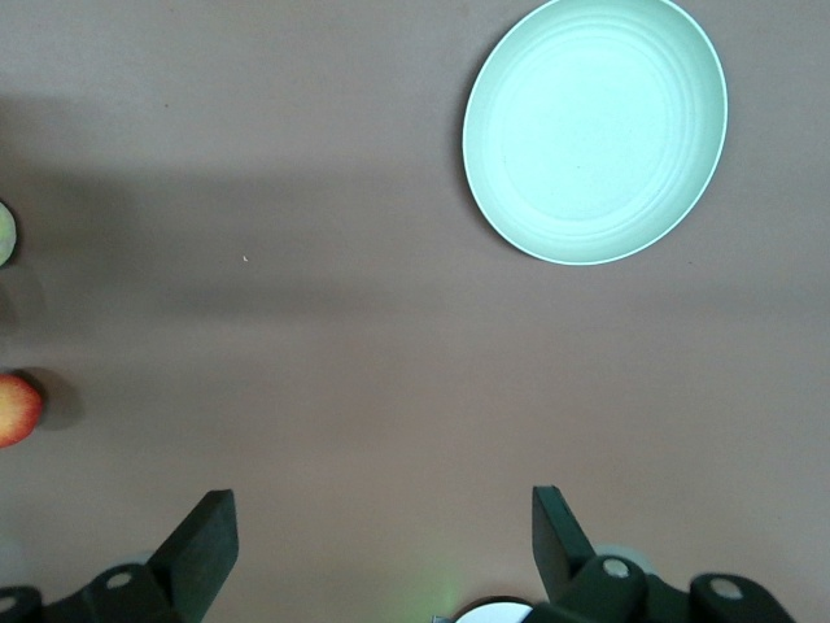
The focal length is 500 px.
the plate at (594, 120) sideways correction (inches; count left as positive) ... -6.6
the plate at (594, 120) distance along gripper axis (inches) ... 11.8
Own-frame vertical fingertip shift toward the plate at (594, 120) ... up
